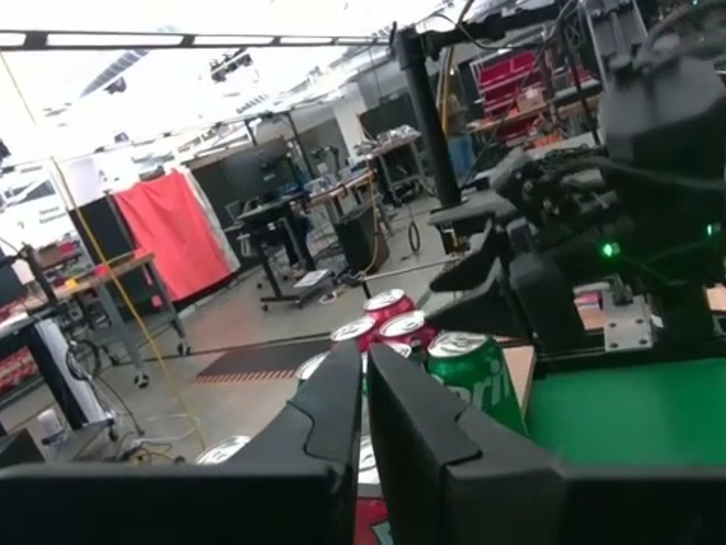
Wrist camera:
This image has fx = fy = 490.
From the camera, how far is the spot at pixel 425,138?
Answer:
1.13 meters
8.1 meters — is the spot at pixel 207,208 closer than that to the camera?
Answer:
yes
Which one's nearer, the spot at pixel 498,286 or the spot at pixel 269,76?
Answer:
the spot at pixel 498,286
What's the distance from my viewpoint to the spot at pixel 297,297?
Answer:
4.43 meters
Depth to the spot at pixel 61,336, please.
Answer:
3.13 meters
